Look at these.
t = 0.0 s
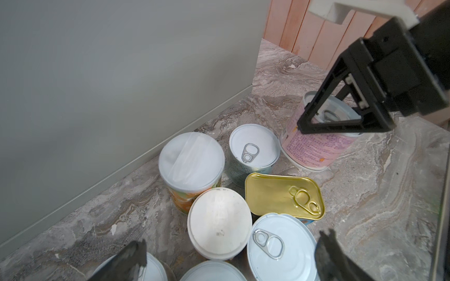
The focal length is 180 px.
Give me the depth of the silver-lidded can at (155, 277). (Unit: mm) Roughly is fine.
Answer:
155
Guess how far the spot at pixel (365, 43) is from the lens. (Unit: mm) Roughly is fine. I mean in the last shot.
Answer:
134
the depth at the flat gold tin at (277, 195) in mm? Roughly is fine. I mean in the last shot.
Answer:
224
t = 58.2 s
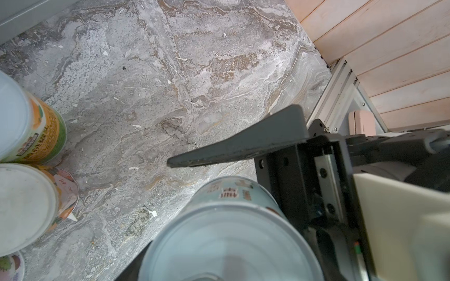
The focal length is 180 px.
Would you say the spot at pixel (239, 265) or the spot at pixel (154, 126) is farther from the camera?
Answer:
spot at pixel (154, 126)
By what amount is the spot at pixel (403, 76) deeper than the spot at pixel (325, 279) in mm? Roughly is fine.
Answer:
385
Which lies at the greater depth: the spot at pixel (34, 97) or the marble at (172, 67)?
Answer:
marble at (172, 67)
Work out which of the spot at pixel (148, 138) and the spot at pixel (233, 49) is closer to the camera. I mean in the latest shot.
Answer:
spot at pixel (148, 138)
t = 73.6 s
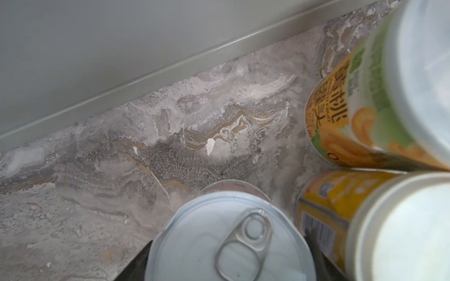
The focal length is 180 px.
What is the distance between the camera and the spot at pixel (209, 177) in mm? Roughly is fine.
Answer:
140
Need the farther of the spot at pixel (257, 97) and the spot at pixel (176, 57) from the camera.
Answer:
spot at pixel (257, 97)
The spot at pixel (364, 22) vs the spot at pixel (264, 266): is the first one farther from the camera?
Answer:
yes
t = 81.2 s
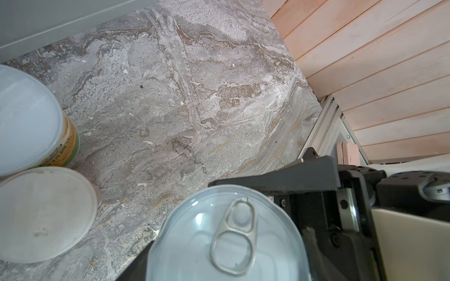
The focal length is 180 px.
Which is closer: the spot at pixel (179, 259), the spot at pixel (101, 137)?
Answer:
spot at pixel (179, 259)
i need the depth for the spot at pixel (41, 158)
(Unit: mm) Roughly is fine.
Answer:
136
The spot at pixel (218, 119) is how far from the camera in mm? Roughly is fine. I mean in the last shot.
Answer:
321
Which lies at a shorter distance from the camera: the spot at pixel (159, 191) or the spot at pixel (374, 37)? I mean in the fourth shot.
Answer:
spot at pixel (159, 191)
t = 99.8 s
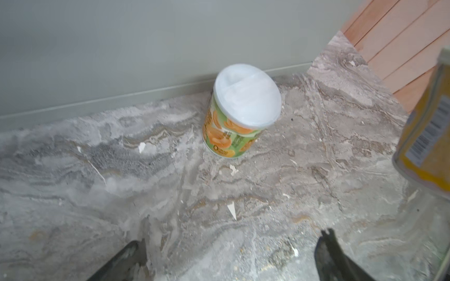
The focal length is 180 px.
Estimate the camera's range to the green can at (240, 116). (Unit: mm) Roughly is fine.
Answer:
169
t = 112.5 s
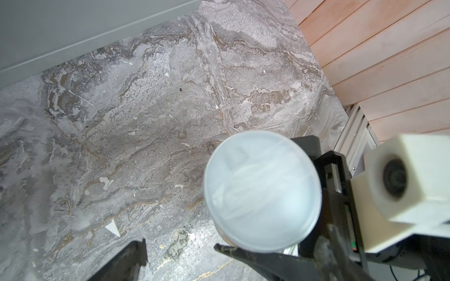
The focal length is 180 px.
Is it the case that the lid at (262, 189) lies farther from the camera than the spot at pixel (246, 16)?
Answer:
no
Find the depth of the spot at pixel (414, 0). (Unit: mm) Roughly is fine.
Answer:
375
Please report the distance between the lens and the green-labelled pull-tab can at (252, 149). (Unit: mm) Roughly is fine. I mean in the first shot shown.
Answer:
252
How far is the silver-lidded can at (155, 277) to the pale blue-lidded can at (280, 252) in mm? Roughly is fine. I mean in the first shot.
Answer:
121
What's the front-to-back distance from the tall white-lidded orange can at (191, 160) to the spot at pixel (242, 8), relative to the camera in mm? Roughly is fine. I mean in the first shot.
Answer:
65
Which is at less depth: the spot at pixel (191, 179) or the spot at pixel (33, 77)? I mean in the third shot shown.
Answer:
spot at pixel (33, 77)
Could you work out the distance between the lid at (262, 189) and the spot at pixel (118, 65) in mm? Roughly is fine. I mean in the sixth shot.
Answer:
236
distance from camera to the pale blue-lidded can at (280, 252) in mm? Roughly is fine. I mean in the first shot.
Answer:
174
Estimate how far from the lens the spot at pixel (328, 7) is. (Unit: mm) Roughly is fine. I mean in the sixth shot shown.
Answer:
466
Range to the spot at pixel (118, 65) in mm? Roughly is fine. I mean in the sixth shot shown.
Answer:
232
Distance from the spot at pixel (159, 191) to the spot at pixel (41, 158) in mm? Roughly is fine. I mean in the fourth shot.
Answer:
134
